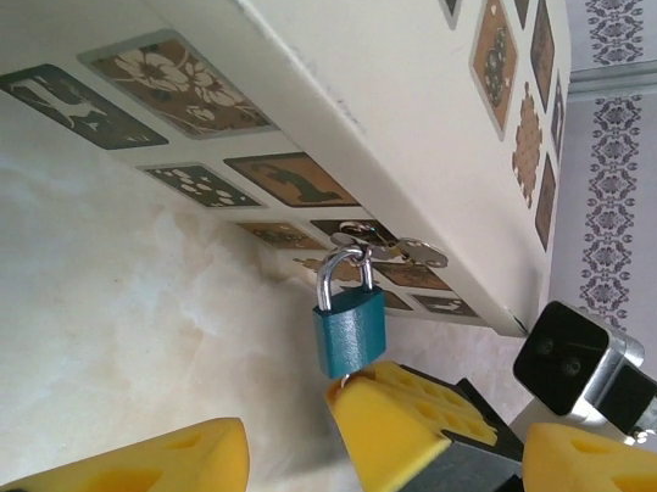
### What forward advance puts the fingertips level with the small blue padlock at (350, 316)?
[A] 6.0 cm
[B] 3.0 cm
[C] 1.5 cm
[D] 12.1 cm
A

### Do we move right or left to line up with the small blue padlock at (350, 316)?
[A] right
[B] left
B

